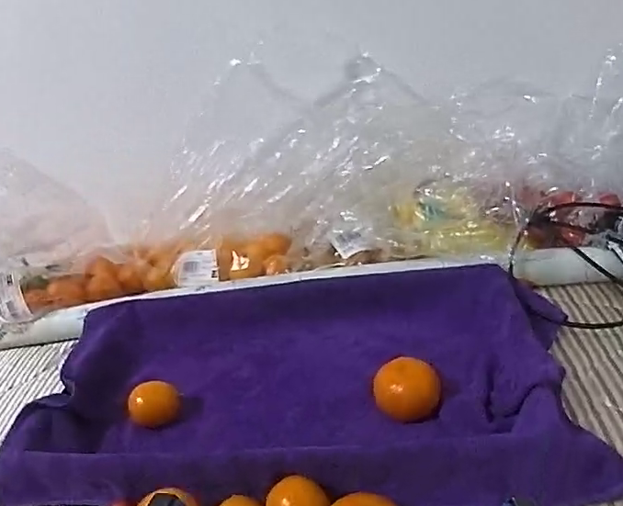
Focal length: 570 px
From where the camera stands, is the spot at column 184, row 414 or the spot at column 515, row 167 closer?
spot at column 184, row 414
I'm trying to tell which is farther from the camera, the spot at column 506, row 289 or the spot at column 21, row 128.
spot at column 21, row 128
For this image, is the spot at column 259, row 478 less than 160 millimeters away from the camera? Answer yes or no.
no
